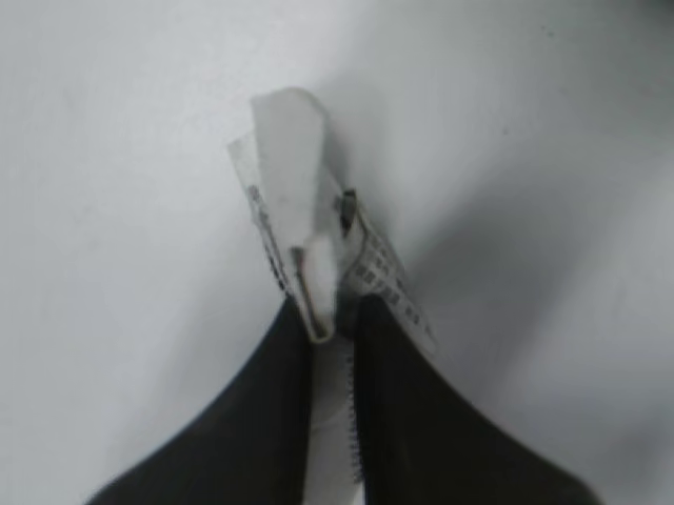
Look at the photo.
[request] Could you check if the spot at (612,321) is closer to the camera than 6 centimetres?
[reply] no
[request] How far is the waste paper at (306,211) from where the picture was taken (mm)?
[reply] That's 86 millimetres.
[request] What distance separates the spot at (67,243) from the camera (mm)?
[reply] It's roughly 118 millimetres from the lens.
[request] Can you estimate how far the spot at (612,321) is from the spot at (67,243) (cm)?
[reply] I'd say 12.5 centimetres.
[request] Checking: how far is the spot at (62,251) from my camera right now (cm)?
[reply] Its depth is about 11.9 centimetres.
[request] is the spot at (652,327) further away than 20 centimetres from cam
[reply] no
